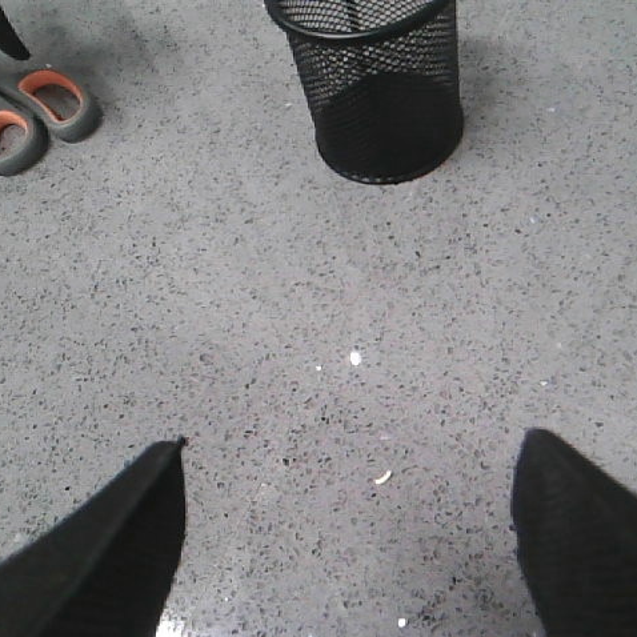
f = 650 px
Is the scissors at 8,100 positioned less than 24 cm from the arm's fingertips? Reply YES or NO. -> NO
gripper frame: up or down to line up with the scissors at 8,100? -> up
